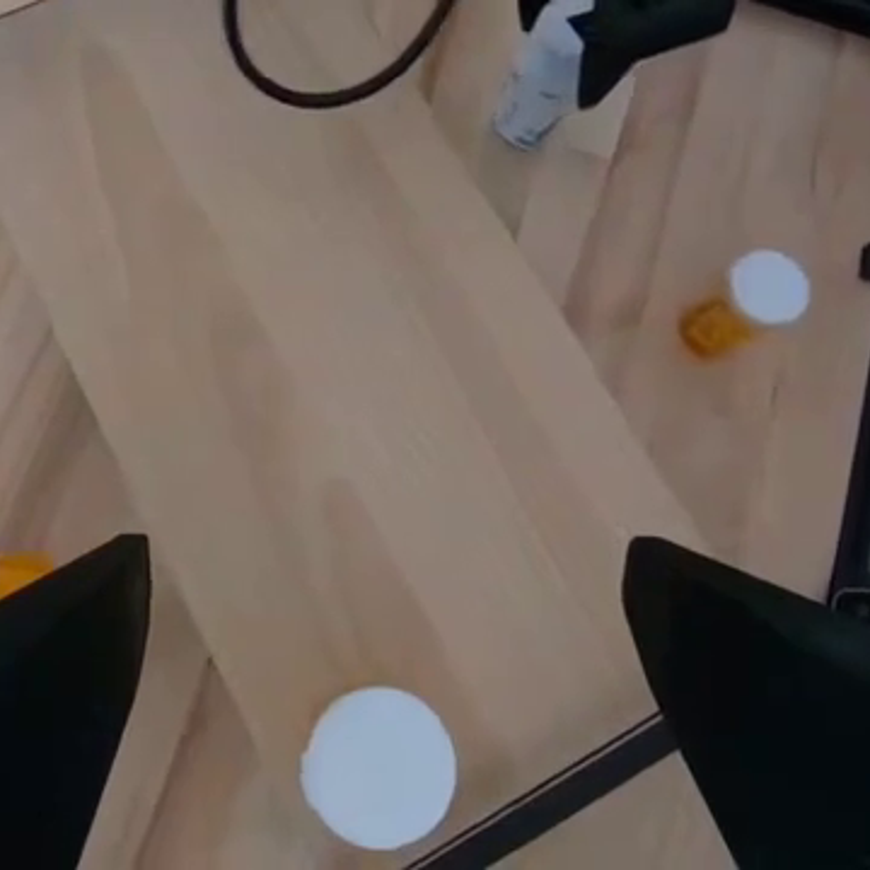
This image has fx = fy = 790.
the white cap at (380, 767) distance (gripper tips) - 5.6 in
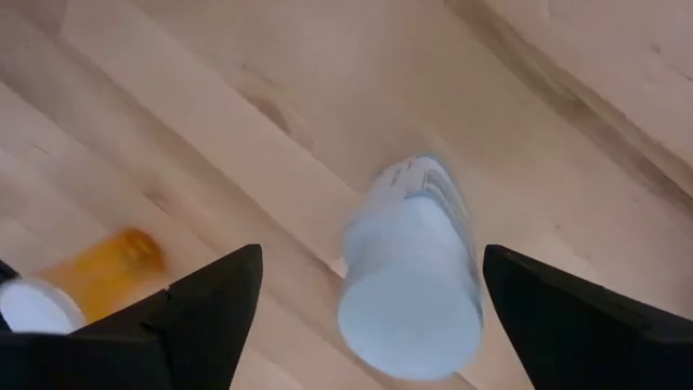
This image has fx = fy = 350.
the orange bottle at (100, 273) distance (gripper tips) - 6.6 in
